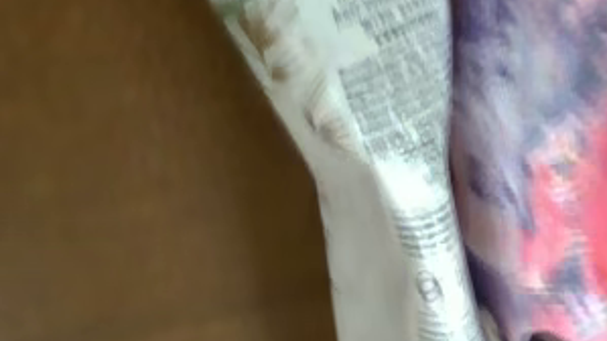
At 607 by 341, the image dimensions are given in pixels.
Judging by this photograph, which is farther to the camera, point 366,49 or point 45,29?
point 45,29

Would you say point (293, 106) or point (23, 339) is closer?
point (293, 106)

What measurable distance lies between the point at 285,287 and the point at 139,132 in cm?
6.5

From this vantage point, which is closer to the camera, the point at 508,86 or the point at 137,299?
the point at 508,86

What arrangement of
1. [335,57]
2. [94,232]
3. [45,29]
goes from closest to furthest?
1. [335,57]
2. [45,29]
3. [94,232]

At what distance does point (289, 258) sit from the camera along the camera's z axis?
0.20 m

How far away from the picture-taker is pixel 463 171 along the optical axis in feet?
0.48

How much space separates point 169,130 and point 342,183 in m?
0.06

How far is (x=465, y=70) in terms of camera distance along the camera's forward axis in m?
0.14

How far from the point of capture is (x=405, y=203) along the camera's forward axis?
0.432 ft

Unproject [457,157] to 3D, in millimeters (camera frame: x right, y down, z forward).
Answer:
(32, -3, 144)

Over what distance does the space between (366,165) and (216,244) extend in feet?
0.25

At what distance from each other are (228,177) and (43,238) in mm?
55

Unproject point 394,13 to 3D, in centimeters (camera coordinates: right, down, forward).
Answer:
(1.7, -3.0, 12.7)

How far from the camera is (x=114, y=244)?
0.19 meters

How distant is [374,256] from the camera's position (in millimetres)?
148

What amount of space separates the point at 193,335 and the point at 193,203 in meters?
0.04

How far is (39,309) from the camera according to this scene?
188 millimetres

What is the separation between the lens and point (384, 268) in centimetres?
14.8

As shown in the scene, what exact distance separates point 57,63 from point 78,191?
3.6cm

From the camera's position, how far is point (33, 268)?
183 mm

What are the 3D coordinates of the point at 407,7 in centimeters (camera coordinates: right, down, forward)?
(2.0, -3.2, 12.8)

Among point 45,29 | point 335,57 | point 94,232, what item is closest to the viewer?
point 335,57
